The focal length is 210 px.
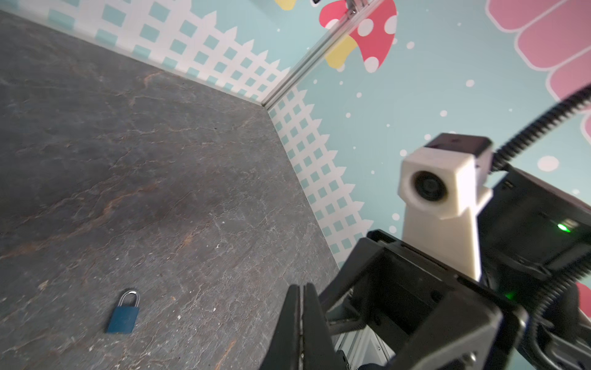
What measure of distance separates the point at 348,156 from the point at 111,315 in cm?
61.8

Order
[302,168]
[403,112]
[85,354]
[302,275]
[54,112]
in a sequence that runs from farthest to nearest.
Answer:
[302,168] > [403,112] > [302,275] > [54,112] > [85,354]

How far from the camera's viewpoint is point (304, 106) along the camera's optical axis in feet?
2.47

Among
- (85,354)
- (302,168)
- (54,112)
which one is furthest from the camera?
(302,168)

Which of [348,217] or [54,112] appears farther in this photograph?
[348,217]

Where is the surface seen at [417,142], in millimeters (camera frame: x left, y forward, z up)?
(-328, 573, 94)

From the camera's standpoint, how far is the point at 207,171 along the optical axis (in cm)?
43.9

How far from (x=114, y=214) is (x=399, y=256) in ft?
1.17

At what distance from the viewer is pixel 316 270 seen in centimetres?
57.0

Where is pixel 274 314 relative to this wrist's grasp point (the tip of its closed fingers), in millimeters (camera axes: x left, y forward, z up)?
(48, 310, -199)

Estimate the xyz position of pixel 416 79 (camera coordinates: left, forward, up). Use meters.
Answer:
(-0.324, 0.569, 0.255)

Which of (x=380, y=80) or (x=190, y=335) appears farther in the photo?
(x=380, y=80)

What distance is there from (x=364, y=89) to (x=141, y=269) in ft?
2.19

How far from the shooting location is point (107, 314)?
0.24m

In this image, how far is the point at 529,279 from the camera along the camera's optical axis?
0.508ft

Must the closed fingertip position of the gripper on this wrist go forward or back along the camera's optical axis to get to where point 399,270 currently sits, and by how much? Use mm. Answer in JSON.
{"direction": "forward", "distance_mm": 53}

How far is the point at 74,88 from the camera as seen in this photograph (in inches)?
12.50

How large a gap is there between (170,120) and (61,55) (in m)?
0.17

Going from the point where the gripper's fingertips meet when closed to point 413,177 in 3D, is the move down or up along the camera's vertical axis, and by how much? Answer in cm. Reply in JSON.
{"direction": "up", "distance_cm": 5.2}

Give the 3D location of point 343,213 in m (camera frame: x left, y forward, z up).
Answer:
(-0.147, 0.694, -0.108)

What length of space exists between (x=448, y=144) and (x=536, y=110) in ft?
1.83

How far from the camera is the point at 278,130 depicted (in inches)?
32.39

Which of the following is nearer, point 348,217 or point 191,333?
point 191,333

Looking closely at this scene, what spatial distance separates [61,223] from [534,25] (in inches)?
35.31

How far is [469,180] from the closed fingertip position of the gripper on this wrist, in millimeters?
102

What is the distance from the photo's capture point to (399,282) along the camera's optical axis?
148 millimetres

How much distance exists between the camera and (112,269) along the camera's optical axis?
0.26m
